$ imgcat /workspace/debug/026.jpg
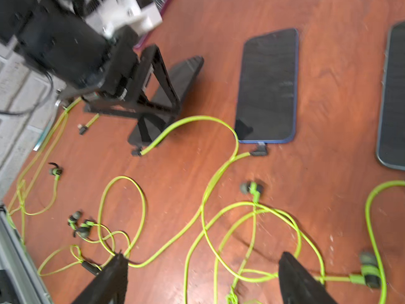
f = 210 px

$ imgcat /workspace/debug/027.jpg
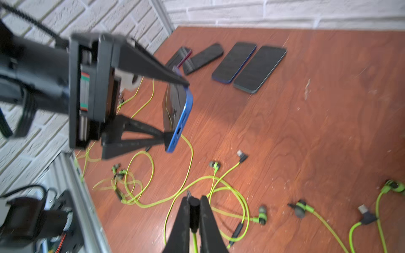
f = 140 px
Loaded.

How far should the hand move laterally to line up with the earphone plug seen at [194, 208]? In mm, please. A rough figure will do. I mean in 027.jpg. Left: 1 millimeter.
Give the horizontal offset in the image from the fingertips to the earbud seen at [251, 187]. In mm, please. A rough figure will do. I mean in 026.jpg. Right: 49 millimeters.
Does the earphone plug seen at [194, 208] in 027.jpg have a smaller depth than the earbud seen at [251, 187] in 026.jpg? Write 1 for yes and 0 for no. 1
